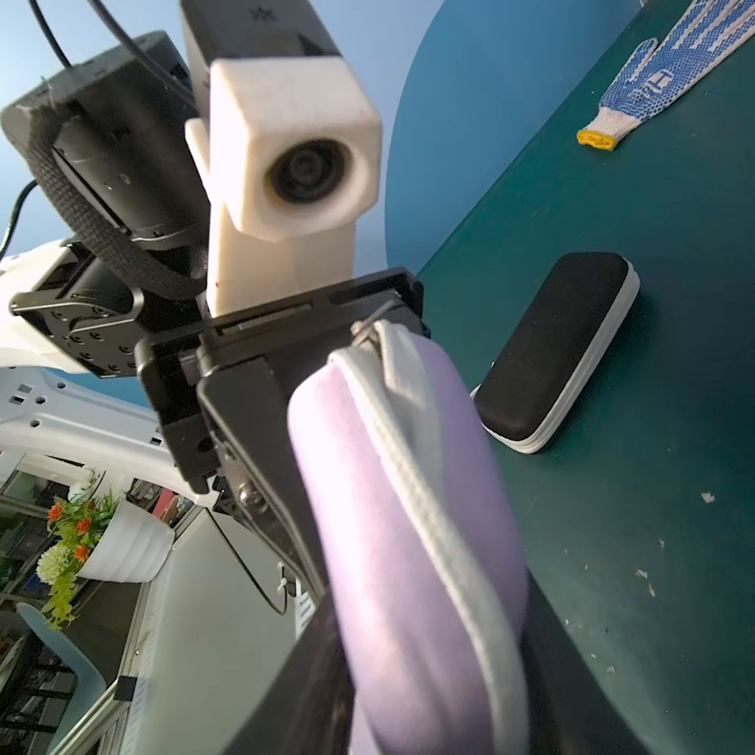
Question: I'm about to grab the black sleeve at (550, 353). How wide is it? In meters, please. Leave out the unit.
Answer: 0.078

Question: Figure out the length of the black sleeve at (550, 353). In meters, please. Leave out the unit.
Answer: 0.177

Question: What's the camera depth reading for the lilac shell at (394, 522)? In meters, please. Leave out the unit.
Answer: 0.065

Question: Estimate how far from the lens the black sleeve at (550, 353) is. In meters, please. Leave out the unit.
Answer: 0.350

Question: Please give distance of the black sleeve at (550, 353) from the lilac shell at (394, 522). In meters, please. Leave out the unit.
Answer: 0.307

